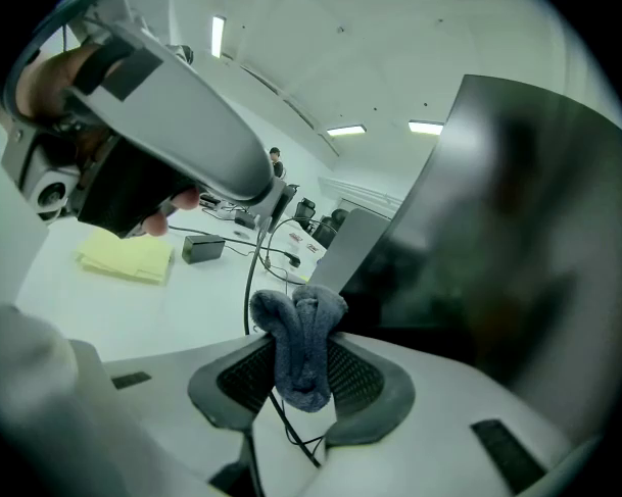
> For the log: distance between the bunched dark-blue fleece cloth near column 303, row 348 and the spot at pixel column 440, row 192?
15.0 cm
> What is the distance between the camera and the bunched dark-blue fleece cloth near column 303, row 348?
8.6 cm
> Tell me how far into the scene the spot at pixel column 440, row 192 sits, measured from the camera.
9.7 cm
> Please determine whether the spot at pixel column 413, row 177 is closer to the camera than the spot at pixel column 207, row 222. Reply YES or NO.
NO
> Find the depth of the spot at pixel column 426, row 194.
10.6 cm
